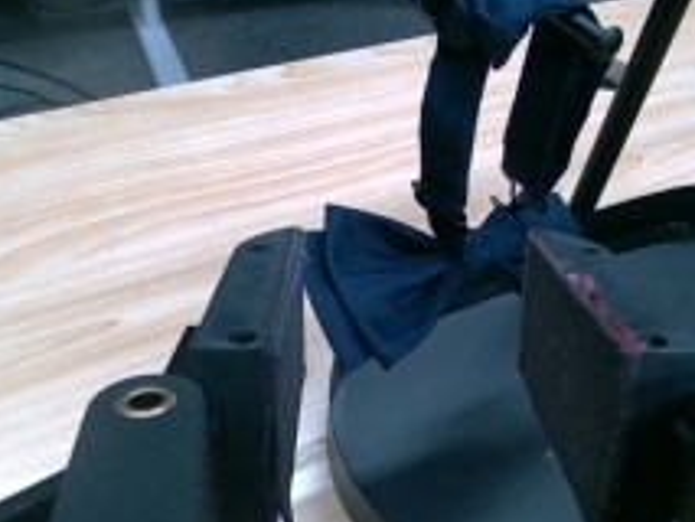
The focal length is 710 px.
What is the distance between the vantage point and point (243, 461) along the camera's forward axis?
0.252 ft

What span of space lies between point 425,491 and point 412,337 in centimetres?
9.3

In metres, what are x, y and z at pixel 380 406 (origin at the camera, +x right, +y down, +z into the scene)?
(0.014, 0.063, 0.307)

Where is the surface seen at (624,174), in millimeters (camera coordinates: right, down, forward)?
(169, -53, 432)

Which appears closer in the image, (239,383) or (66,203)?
(239,383)

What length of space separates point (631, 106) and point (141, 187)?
0.254 metres

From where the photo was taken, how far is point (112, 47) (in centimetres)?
159.8

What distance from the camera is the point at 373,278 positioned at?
0.730 ft

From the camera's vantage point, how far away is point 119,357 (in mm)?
318

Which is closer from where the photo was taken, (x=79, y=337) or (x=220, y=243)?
(x=79, y=337)

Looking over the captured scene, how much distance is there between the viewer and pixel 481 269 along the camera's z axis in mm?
236

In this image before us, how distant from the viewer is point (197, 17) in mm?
1702

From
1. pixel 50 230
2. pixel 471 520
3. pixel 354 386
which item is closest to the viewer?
pixel 471 520

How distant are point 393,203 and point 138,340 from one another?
0.158 meters

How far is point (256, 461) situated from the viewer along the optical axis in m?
0.077

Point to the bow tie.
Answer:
(389, 285)

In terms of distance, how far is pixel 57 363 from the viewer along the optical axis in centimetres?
31.3

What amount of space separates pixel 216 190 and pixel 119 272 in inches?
2.96
